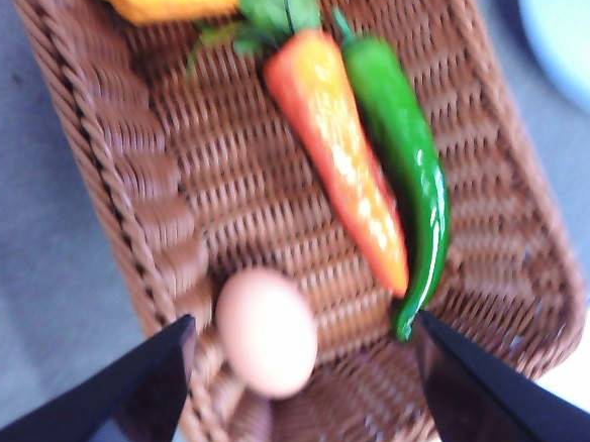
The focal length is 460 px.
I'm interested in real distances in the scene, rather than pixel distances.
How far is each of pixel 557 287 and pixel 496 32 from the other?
0.175 meters

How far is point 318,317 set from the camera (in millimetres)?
245

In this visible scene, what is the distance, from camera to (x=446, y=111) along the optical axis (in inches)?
9.44

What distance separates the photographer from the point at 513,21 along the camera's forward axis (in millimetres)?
301

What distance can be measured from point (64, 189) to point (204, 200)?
0.069 meters

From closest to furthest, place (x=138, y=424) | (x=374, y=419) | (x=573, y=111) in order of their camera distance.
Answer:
(x=138, y=424), (x=374, y=419), (x=573, y=111)

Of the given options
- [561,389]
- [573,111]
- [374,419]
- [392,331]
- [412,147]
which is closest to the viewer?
[374,419]

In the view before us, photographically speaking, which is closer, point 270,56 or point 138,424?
point 138,424

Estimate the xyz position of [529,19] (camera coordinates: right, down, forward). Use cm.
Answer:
(15.9, -13.6, 30.4)

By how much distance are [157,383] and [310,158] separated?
0.169 metres

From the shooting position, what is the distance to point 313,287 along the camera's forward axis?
244mm

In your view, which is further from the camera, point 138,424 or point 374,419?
point 374,419

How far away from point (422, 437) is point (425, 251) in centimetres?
8.8

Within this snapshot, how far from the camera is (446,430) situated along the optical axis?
10.4 cm

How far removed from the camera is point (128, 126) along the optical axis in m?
0.201

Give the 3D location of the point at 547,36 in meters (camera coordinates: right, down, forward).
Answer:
(0.172, -0.126, 0.306)

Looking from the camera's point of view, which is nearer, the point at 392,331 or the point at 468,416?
the point at 468,416

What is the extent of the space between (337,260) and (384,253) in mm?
27

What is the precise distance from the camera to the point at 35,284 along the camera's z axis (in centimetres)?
22.7

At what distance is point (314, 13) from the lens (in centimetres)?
22.9

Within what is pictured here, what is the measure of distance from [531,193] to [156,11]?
19.5cm

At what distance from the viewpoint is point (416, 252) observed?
242 millimetres

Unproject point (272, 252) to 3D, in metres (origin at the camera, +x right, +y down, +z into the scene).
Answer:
(-0.012, 0.017, 0.240)
